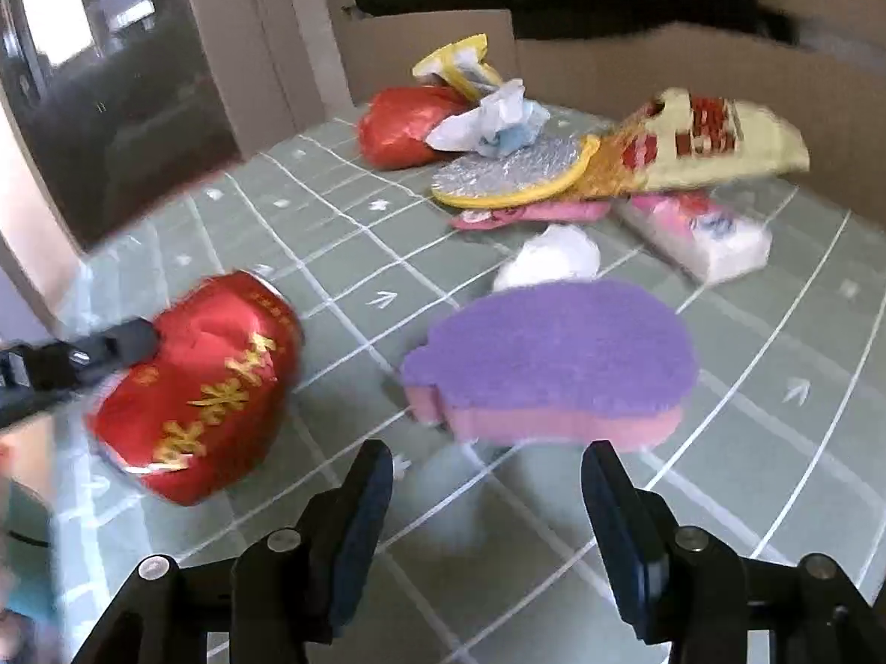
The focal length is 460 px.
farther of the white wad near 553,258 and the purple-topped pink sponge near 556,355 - The white wad
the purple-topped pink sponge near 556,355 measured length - 0.104m
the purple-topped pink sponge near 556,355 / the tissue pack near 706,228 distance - 0.128m
